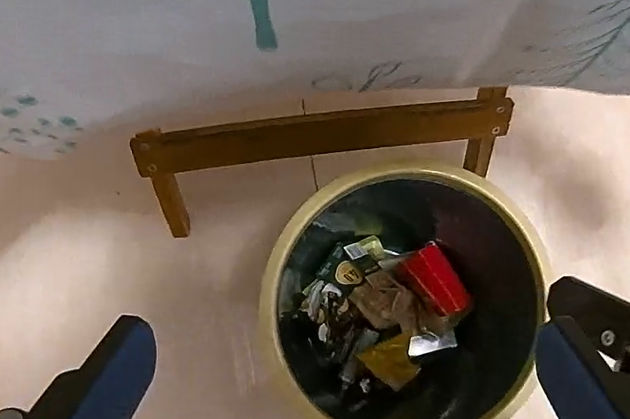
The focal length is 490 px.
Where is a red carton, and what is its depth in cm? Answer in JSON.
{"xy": [426, 268], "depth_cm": 51.5}
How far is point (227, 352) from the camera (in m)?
0.57
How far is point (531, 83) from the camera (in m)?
0.17
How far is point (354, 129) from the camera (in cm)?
48.0
